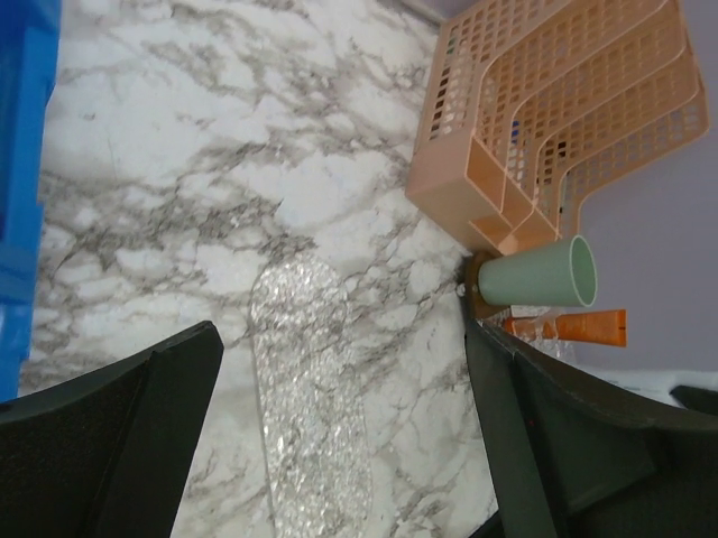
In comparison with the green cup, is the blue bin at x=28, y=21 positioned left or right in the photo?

left

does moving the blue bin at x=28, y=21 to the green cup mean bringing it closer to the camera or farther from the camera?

farther

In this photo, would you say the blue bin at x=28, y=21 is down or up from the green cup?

up

